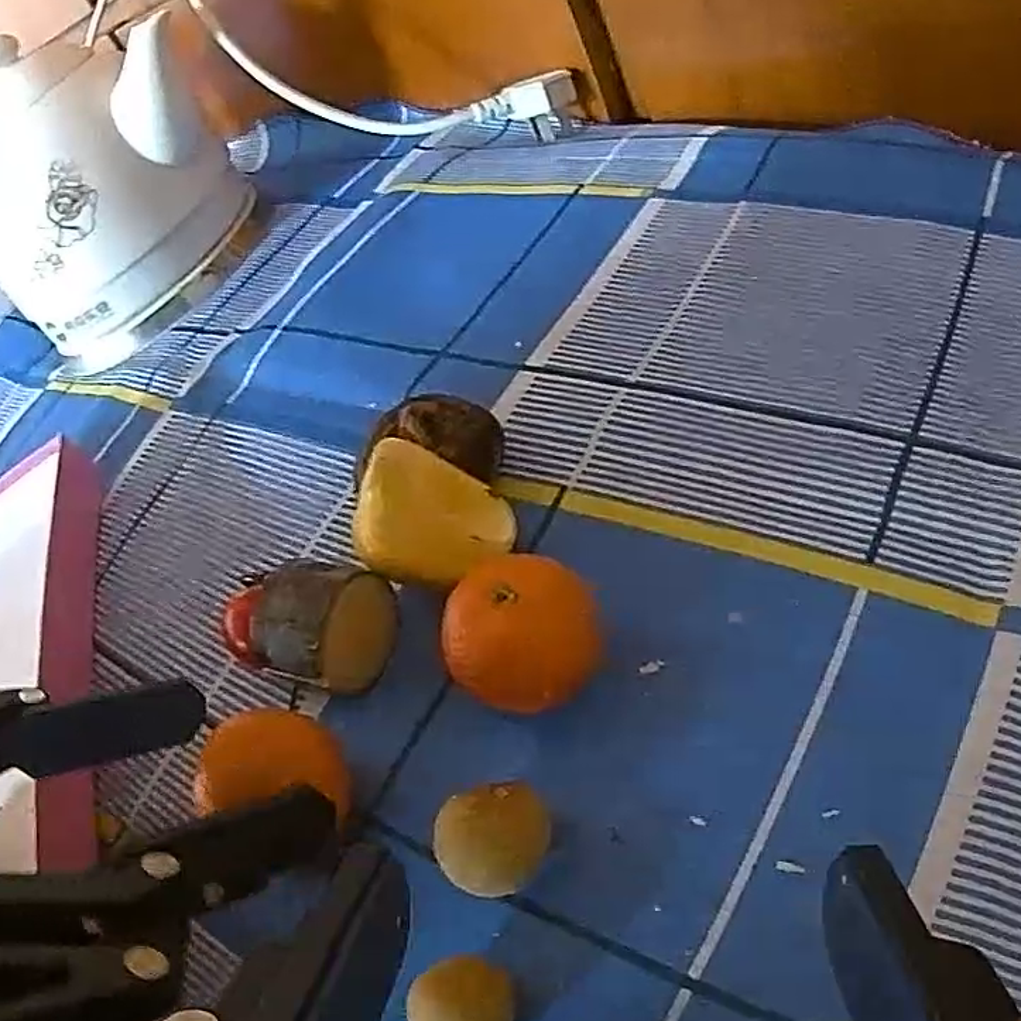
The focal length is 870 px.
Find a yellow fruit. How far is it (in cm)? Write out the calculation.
Location: (494, 829)
Opposite edges: (432, 839), (550, 839)
Apparent span = 550 - 432 = 118 px
Real span ≈ 2.6 cm
Depth = focal length · real span / apparent span = 870 · 2.6 / 118 = 19.2 cm
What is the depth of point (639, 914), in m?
0.188
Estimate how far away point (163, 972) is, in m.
0.118
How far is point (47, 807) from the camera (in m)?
0.211
